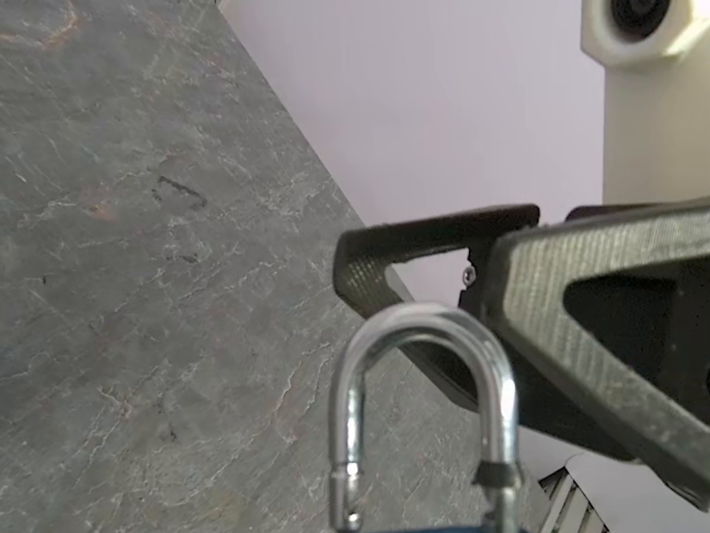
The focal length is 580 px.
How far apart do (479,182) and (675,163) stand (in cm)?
50.3

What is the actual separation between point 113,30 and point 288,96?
0.236 meters

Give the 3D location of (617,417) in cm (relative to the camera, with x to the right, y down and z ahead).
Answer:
(5.3, 2.8, 10.9)

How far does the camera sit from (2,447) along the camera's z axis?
11.56 inches

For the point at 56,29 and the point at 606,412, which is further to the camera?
the point at 56,29

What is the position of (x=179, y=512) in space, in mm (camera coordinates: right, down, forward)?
(-98, 131, 327)

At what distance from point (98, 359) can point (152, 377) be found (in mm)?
32

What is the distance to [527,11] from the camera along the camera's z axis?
0.619 m

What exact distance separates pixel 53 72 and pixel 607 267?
486 mm

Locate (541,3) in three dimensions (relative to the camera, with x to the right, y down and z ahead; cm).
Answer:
(19.6, -24.9, 61.1)

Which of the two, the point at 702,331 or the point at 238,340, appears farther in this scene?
the point at 238,340

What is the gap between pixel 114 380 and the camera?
0.353 metres

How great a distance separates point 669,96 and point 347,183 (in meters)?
0.583

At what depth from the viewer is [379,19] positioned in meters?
0.699

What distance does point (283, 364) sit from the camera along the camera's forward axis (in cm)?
45.3

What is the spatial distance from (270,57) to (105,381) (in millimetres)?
522

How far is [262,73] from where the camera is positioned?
0.722 m

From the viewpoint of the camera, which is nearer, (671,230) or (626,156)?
(671,230)

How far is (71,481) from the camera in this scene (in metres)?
0.303

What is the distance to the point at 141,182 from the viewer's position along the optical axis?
47.3 cm

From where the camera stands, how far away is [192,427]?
14.43 inches

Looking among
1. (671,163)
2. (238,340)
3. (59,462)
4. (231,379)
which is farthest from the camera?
(238,340)

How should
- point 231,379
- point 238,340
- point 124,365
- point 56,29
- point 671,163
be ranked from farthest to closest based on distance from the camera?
point 56,29
point 238,340
point 231,379
point 124,365
point 671,163
